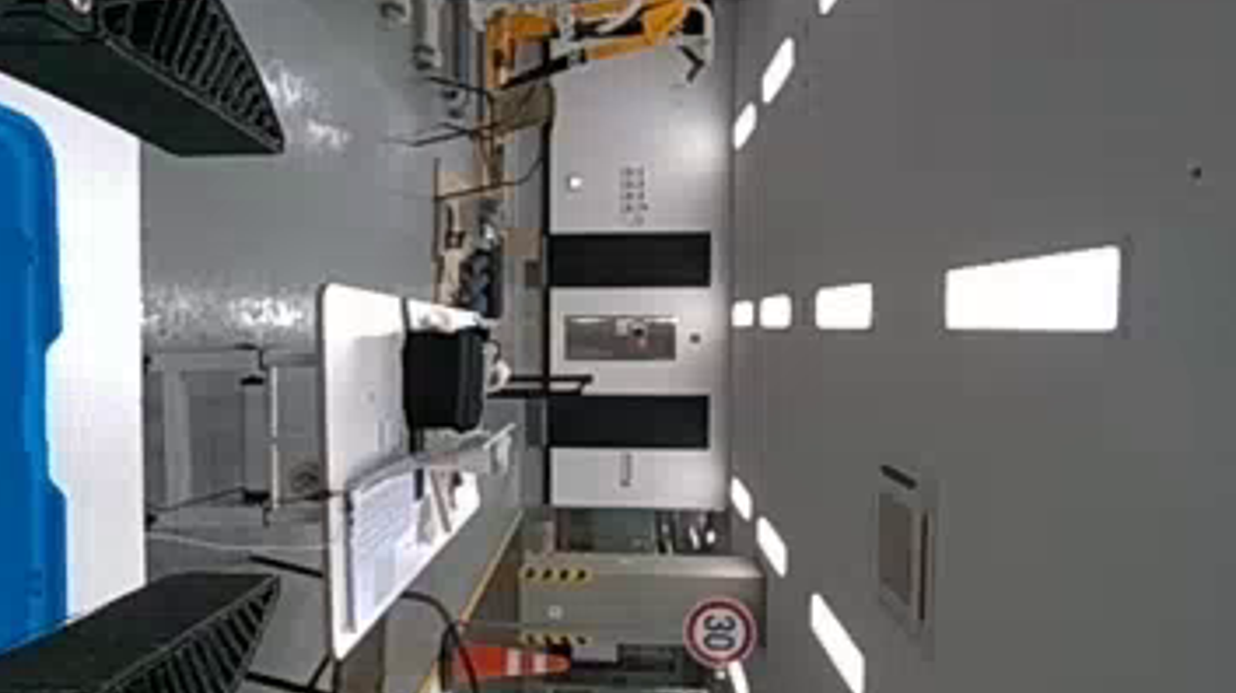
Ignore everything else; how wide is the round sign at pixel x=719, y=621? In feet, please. 1.5
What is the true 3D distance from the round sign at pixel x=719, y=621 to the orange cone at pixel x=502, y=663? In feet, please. 4.9
